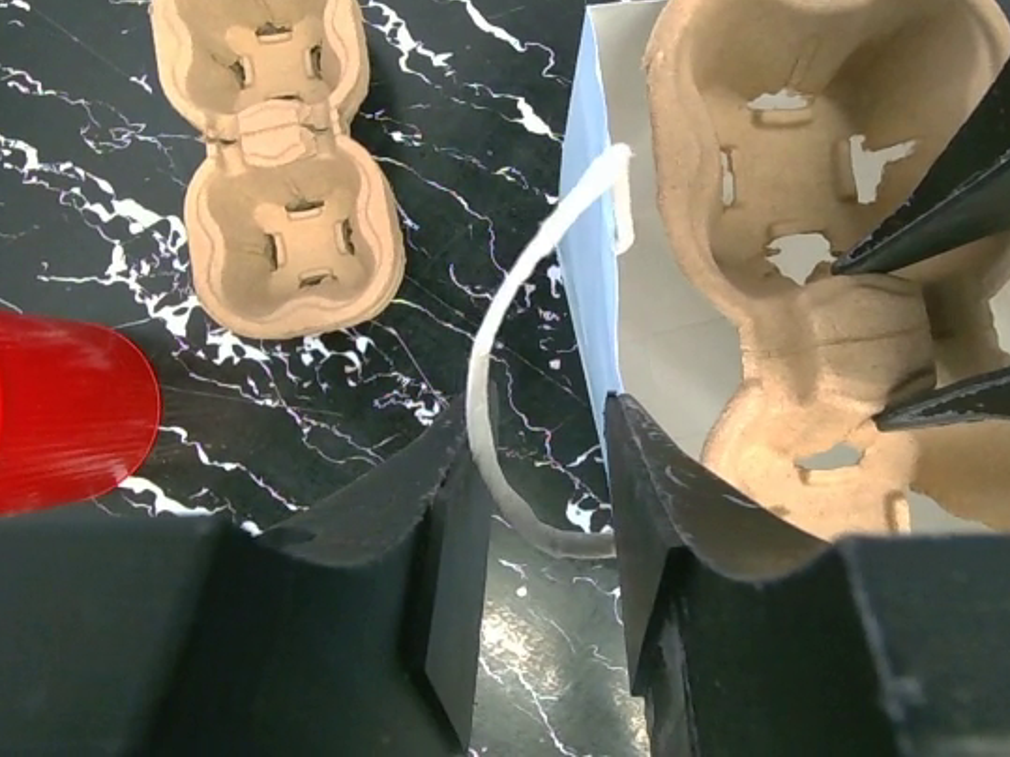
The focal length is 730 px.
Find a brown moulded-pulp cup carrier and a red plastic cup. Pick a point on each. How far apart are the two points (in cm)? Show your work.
Brown moulded-pulp cup carrier: pixel (289, 208), depth ≈ 42.7 cm
Red plastic cup: pixel (60, 392), depth ≈ 34.4 cm
Difference across the image ≈ 12.6 cm
Depth difference = 42.7 − 34.4 = 8.3 cm
Distance = √(difference across the image² + depth difference²) = √(12.6² + 8.3²) = 15.1 cm
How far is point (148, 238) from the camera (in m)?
0.446
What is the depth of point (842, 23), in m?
0.209
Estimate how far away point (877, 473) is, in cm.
22.0
